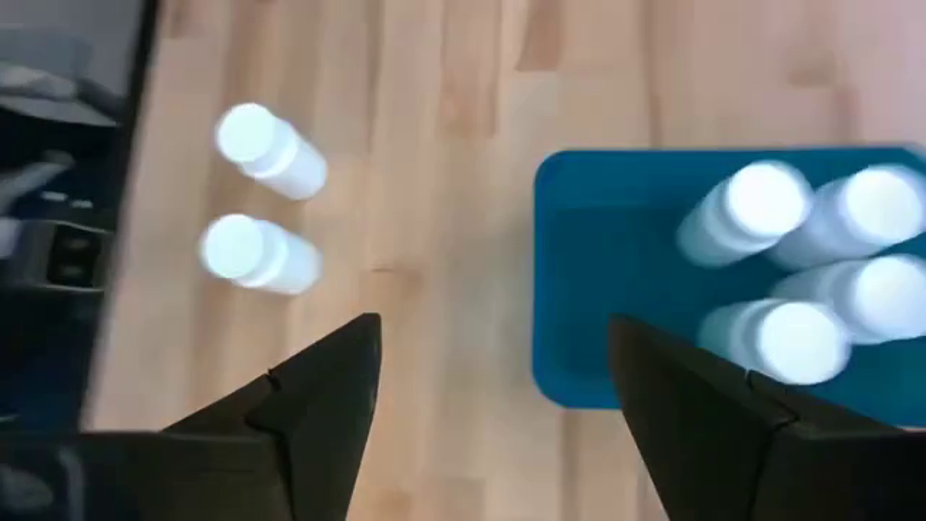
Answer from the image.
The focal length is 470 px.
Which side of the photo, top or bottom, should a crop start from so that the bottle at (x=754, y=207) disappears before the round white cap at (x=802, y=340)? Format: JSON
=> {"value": "top"}
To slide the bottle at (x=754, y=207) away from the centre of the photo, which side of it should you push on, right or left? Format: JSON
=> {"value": "left"}
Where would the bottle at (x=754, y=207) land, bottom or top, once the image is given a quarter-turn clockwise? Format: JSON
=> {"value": "bottom"}
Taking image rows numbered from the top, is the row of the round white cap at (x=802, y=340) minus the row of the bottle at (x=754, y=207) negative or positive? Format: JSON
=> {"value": "positive"}
